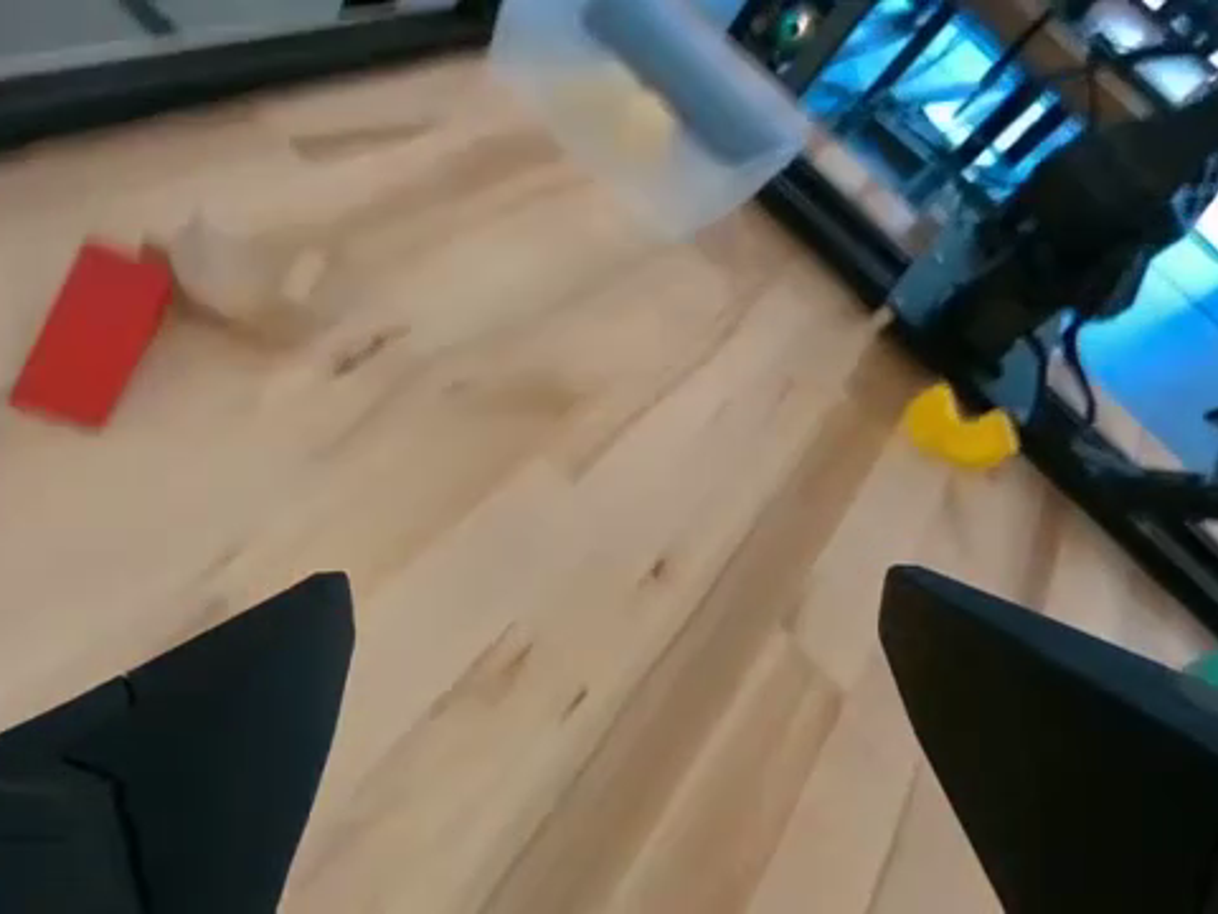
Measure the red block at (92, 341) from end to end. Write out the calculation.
Actual size ~ 6.0 cm
Edges: (56, 414), (133, 260)
Size in pixels = sqrt((133 - 56)**2 + (414 - 260)**2) = 172 px
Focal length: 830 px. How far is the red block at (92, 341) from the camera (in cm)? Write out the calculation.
Depth = focal length * actual size / size in pixels = 830 * 6.0 / 172 = 29.0 cm
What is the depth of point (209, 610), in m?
0.265
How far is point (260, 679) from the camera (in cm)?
7.9
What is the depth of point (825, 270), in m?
0.579
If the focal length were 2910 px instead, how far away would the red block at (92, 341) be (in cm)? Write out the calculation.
Depth = focal length * actual size / size in pixels = 2910 * 6.0 / 172 = 101.5 cm
